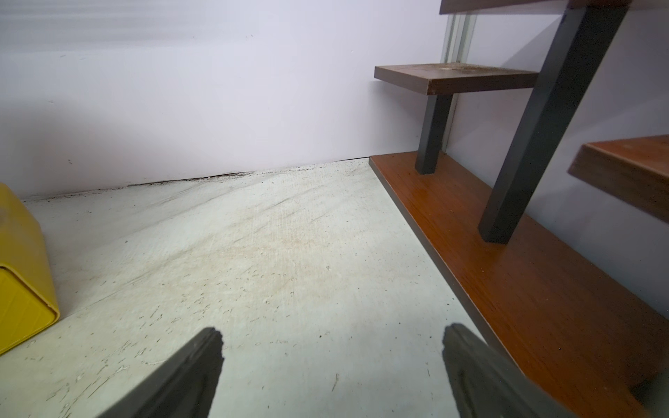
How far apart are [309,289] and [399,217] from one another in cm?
16.6

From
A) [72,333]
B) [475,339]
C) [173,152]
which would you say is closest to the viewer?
[475,339]

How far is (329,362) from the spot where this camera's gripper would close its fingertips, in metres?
0.120

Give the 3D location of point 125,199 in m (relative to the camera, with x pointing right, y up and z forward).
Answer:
(-0.344, 0.007, 0.394)

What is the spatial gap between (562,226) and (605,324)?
0.112 meters

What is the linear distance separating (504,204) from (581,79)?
4.31 inches

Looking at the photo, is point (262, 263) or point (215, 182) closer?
point (262, 263)

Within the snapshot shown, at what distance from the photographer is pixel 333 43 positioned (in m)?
0.374

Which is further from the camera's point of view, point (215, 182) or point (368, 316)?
point (215, 182)

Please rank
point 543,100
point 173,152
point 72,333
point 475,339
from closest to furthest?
point 475,339 → point 543,100 → point 72,333 → point 173,152

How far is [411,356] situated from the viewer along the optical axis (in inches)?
7.66

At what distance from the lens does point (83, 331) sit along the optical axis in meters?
0.218

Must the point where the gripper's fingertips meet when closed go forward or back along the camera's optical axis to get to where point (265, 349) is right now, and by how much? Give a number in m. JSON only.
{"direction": "forward", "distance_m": 0.106}

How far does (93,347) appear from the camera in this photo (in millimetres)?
207

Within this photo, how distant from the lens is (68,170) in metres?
0.390

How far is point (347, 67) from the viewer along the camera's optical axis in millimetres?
395

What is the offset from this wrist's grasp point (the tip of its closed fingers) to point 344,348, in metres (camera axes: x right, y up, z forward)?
(0.011, -0.065, 0.106)

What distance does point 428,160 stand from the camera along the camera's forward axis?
1.261ft

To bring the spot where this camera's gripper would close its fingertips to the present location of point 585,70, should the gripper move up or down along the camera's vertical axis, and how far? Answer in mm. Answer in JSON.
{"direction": "up", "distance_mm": 140}

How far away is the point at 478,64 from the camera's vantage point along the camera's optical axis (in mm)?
378

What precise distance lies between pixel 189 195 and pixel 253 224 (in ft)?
0.488

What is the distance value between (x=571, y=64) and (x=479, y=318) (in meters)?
0.197

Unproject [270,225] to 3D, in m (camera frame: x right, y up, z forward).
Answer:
(-0.084, -0.029, 0.330)

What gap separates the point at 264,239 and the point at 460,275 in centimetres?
23.1

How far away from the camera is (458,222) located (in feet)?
0.986

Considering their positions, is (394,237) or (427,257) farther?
(394,237)

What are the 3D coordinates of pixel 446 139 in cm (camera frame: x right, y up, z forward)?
(23.2, 12.0, 46.8)
